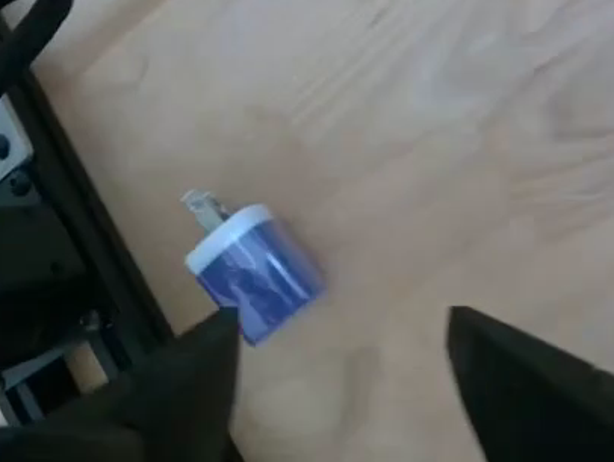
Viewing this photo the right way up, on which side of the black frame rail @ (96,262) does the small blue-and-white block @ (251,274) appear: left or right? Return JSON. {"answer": "right"}
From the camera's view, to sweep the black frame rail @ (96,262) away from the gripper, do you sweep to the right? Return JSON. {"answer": "no"}
